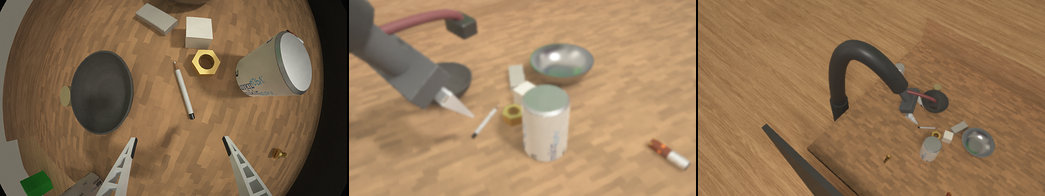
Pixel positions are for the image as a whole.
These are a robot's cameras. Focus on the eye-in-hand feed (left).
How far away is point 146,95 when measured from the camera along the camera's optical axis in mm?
195

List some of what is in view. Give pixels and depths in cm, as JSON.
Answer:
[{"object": "pen", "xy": [184, 92], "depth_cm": 18.3}, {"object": "bolt", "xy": [278, 154], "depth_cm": 15.8}, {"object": "cube", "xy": [198, 32], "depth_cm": 15.2}, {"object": "can", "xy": [275, 68], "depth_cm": 8.5}, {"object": "nut", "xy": [207, 56], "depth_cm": 17.8}, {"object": "block", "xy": [156, 19], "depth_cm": 17.8}]

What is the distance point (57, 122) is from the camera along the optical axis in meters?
0.211

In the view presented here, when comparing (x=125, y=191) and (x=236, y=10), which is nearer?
(x=125, y=191)

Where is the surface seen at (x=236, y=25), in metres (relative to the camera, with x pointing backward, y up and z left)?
(-0.186, 0.144, -0.124)

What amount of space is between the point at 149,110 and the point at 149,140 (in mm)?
53

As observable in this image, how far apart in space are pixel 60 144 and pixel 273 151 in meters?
0.526

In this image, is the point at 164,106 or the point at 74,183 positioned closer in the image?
the point at 164,106

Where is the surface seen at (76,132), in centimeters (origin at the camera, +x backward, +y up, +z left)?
(-20.5, -7.9, 22.1)

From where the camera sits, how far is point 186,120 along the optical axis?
0.191 metres

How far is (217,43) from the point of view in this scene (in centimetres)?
18.8

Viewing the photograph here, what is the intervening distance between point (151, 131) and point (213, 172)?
0.140 m

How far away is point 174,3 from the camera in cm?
19.4

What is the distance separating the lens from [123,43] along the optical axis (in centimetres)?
19.9

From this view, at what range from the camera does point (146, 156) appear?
0.637 feet

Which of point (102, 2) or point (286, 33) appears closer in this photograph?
point (286, 33)

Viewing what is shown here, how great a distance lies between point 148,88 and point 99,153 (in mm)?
175

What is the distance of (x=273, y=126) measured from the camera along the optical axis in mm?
179
